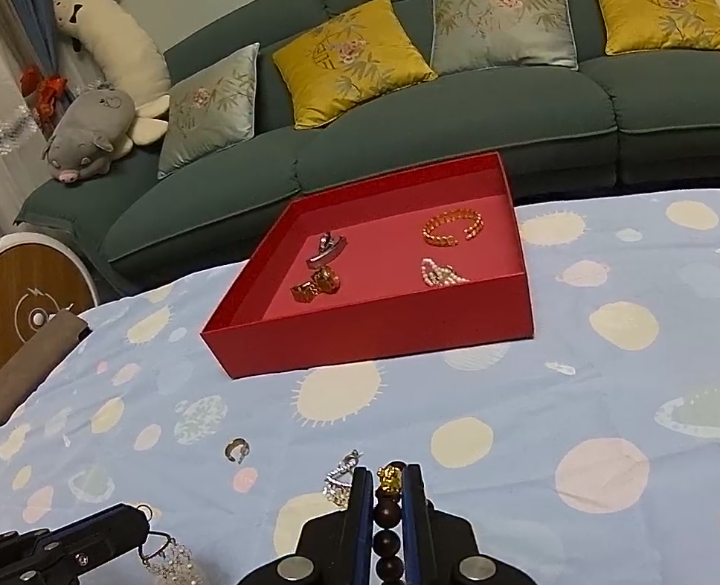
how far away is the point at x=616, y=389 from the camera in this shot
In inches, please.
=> 8.8 inches
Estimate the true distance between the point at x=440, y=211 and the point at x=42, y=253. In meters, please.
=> 1.198 meters
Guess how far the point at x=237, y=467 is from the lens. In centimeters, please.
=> 27.9 centimeters
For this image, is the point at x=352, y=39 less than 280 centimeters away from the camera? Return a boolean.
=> True
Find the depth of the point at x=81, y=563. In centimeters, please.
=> 13.0 centimeters
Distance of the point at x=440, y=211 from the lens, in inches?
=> 18.9 inches
